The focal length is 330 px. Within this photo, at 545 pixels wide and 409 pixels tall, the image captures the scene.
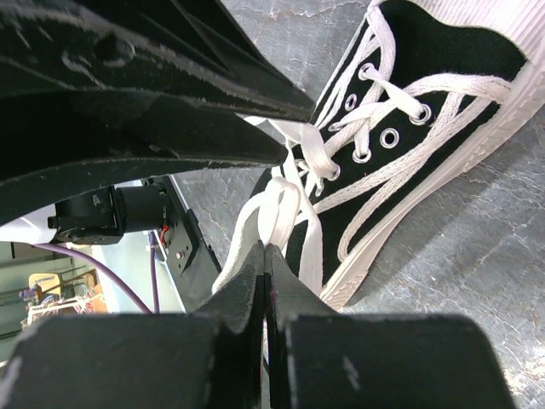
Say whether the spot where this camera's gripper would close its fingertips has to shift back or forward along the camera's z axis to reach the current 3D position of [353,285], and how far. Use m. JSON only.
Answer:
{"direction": "forward", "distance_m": 0.065}

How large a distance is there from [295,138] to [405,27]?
68mm

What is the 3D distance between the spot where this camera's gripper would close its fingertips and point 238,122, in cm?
6.0

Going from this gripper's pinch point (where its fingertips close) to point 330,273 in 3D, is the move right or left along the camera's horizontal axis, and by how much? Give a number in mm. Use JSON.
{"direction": "right", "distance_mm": 36}

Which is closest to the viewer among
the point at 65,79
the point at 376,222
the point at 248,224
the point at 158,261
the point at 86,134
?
the point at 65,79

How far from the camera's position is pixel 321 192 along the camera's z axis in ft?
0.548

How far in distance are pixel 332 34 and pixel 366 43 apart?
7.7 centimetres

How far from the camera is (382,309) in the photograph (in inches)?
8.46

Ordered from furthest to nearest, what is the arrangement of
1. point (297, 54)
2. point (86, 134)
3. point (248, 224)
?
1. point (297, 54)
2. point (248, 224)
3. point (86, 134)

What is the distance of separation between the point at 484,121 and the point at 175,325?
140mm

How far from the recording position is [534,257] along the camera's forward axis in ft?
0.490

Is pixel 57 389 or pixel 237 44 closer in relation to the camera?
pixel 57 389

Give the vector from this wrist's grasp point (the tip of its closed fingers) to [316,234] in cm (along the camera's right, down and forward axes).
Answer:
(2.3, -0.7, 0.3)

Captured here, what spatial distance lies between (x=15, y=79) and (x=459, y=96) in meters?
0.137

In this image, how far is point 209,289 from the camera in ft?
1.305

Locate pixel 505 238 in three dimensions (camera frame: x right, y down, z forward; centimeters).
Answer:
(11.2, 1.6, 15.8)

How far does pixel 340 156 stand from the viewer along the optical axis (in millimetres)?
157

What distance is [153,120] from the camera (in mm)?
127

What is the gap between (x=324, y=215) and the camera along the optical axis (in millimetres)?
160

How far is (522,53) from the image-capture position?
0.377 feet

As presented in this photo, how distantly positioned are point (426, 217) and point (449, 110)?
3.01 inches

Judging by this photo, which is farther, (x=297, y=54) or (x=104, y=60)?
(x=297, y=54)

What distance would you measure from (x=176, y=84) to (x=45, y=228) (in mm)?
332

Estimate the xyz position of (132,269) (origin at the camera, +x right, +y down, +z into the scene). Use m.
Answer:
(-0.273, 0.127, 0.653)

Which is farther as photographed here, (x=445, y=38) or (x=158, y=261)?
(x=158, y=261)

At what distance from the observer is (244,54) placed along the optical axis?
0.410 ft

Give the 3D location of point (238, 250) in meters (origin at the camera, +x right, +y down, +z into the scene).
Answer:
(-0.020, 0.027, 0.204)
